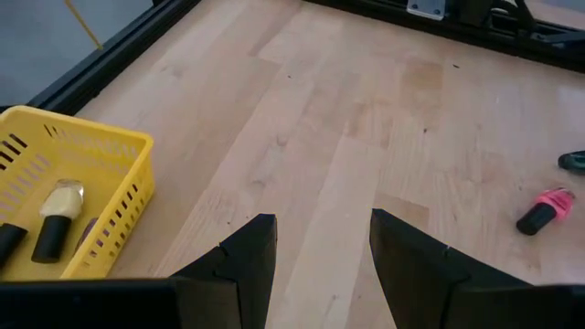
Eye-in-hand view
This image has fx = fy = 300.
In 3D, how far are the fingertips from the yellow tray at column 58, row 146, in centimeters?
24 centimeters
